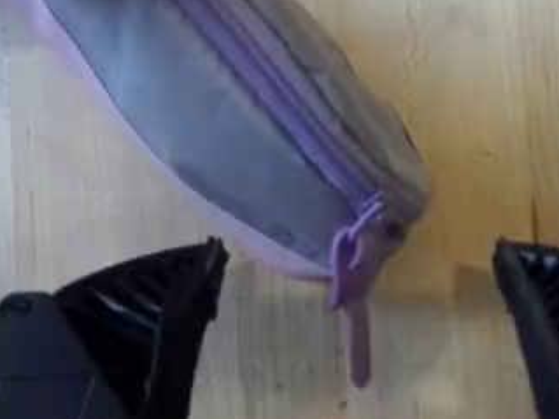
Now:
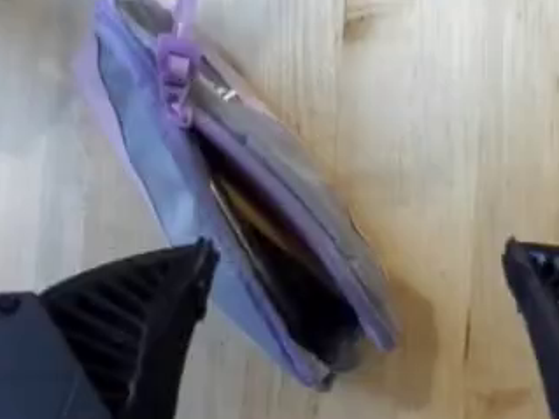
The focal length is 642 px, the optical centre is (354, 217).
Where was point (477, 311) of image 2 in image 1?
[544, 203]
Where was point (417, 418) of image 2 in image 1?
[480, 349]
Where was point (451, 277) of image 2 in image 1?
[501, 157]
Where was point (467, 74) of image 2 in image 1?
out of view
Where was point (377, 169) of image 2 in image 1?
[380, 26]
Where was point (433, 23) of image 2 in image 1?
out of view
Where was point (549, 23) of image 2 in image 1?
out of view
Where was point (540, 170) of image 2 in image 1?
out of view
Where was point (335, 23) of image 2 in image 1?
out of view
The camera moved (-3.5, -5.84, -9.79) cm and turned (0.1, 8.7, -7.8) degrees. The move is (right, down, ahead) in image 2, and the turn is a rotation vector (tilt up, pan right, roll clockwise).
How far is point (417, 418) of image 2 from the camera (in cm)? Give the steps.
Same point in image 1: (480, 349)
Lens distortion: small
Corrected for the turn = (480, 349) rotated by (-0.1, -8.7, 7.8) degrees = (363, 357)
Shift in y = 357 - 418 = -61 px
Pixels from centre = 357 - 217 = 140 px
Depth = (focal length * move down - pixels from centre * move ahead) / shift = (642 * (-5.84) - 140 * (-9.79)) / (-61) = (-3749.28 - (-1370.6)) / (-61) = -2378.68 / (-61) = 39.0 cm
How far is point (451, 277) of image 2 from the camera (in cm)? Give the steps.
Same point in image 1: (501, 157)
Lens distortion: small
Corrected for the turn = (501, 157) rotated by (-0.1, -8.7, 7.8) degrees = (408, 173)
Shift in y = 173 - 277 = -104 px
Pixels from centre = 173 - 217 = -44 px
Depth = (focal length * move down - pixels from centre * move ahead) / shift = (642 * (-5.84) - (-44) * (-9.79)) / (-104) = (-3749.28 - 430.76) / (-104) = -4180.04 / (-104) = 40.2 cm
